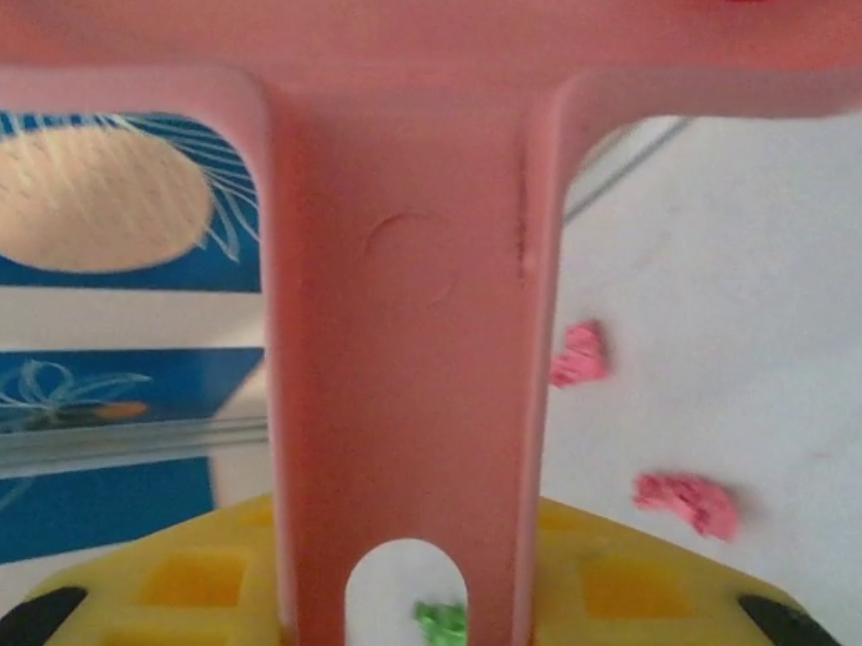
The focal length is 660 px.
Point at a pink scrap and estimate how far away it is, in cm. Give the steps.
Position in the image: (698, 500)
Edges: (681, 517), (698, 477)
Apparent size = sqrt((698 - 681)**2 + (517 - 477)**2) = 43 px
Actual size ~ 2.9 cm
Depth = focal length * actual size / apparent size = 660 * 2.9 / 43 = 44.5 cm
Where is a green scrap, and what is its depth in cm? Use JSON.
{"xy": [443, 623], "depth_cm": 64.9}
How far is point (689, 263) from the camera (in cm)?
45.5
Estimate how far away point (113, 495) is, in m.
0.836
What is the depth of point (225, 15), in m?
0.092
